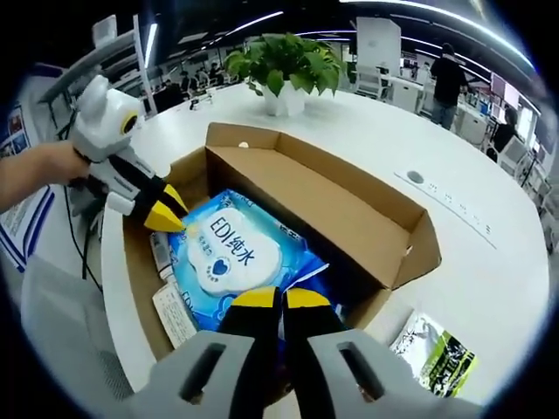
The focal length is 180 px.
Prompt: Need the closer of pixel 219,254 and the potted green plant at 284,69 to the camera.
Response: Pixel 219,254

